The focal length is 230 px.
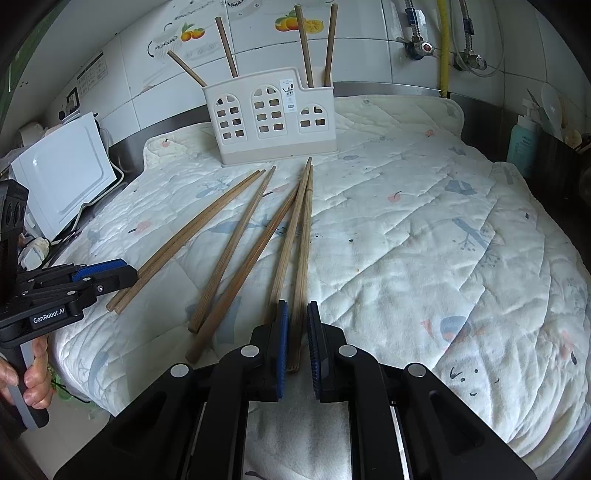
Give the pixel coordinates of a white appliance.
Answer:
(63, 177)

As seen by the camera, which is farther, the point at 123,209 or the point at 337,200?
the point at 123,209

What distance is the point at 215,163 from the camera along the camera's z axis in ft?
1.220

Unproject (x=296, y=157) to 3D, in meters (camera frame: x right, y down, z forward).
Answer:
(0.003, -0.143, 0.326)

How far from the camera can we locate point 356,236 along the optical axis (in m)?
0.172

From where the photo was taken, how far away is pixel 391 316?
0.117 meters

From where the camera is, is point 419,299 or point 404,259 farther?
point 404,259

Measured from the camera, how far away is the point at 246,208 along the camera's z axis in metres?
0.227

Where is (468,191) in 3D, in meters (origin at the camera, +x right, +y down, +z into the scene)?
(0.201, -0.069, 0.200)

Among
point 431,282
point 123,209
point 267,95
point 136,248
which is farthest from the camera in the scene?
point 123,209

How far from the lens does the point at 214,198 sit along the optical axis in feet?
0.851

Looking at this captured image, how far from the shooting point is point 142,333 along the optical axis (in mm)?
127

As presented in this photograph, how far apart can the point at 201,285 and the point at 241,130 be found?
25.8 centimetres

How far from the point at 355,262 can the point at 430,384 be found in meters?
0.103

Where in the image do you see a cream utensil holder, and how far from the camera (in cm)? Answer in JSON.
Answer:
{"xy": [273, 122], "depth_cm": 29.4}

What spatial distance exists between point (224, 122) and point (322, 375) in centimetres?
35.3

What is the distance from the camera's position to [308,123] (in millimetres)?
296

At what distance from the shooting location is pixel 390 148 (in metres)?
0.325

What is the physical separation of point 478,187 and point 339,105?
313 mm
